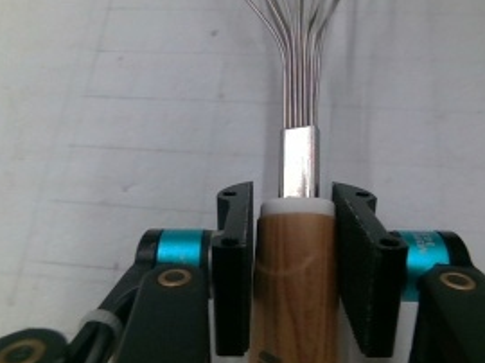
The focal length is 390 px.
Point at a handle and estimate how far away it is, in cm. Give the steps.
Position in the image: (293, 345)
Edge pixels: (254, 305), (336, 305)
Span in pixels = 336 - 254 = 82 px
Real span ~ 1.7 cm
Depth = focal length * real span / span in pixels = 390 * 1.7 / 82 = 8.1 cm
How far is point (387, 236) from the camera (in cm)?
7.2
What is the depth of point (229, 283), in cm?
7.1
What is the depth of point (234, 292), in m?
0.072
